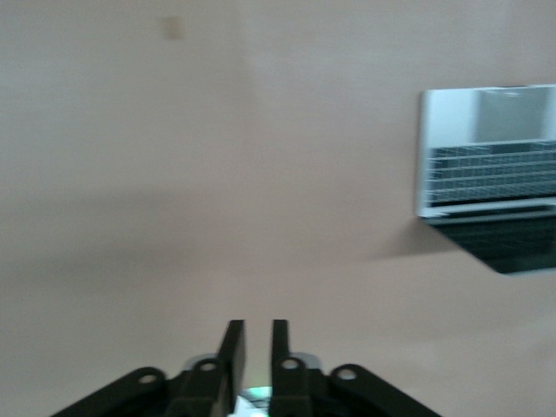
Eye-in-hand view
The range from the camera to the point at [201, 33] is 19 inches.
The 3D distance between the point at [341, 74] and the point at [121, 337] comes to 23 inches.
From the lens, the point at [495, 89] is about 21 inches away.
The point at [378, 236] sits 23 inches from the camera.
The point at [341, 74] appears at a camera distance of 20 inches.
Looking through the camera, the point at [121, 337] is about 23 inches away.
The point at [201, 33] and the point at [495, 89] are 18 inches apart.
